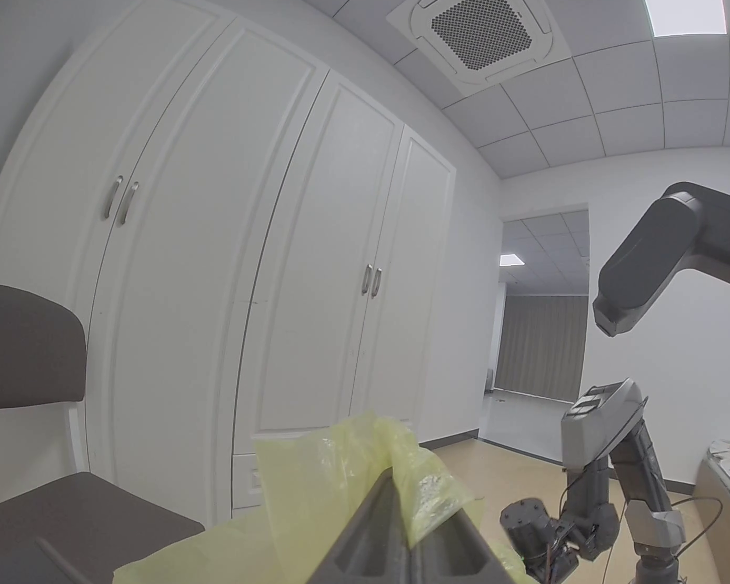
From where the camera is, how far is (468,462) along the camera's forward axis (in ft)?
5.827

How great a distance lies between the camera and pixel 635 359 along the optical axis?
142.6cm

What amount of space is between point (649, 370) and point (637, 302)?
236.7 cm

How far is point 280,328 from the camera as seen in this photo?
0.798 metres

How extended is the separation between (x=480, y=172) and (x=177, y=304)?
289.4cm

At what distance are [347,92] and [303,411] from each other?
1.163 metres

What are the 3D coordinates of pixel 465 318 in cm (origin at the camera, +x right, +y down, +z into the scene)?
(90.0, 22.3, 233.9)

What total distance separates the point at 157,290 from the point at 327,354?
1.738 ft

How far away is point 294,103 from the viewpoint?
2.729 feet

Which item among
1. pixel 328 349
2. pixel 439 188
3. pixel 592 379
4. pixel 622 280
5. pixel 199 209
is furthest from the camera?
pixel 592 379

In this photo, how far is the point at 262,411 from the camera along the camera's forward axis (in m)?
0.742

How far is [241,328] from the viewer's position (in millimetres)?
729

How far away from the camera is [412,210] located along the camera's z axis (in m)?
1.149

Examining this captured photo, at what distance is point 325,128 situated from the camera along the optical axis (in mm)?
903

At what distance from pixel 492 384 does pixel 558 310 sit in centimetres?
205.1

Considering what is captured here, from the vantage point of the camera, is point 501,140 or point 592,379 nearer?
point 592,379

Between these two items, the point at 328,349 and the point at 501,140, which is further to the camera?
the point at 501,140

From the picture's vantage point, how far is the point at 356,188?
97.9cm

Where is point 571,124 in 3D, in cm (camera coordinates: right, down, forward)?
(170.9, -154.5, 178.5)

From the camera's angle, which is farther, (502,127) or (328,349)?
(502,127)

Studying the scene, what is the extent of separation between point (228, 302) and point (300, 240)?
284 millimetres

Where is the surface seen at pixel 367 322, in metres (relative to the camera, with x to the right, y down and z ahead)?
(0.006, 0.108, 0.987)

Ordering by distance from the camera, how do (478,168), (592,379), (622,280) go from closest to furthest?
1. (622,280)
2. (592,379)
3. (478,168)
